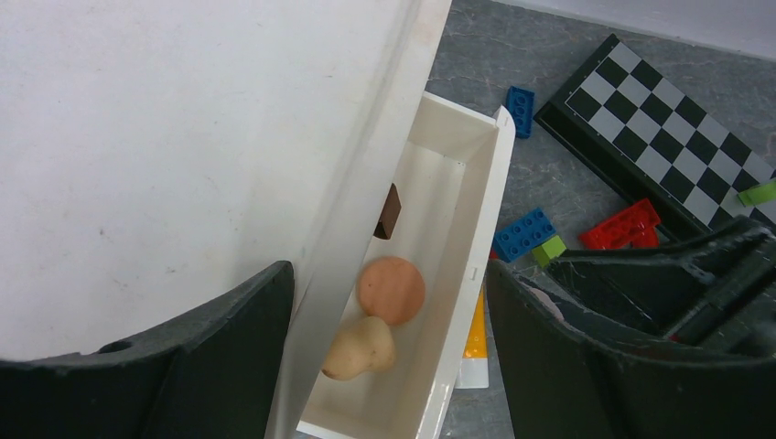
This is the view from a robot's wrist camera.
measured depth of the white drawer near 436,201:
350 mm
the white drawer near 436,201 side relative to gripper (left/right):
Right
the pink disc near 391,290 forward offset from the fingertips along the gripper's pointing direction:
76 mm
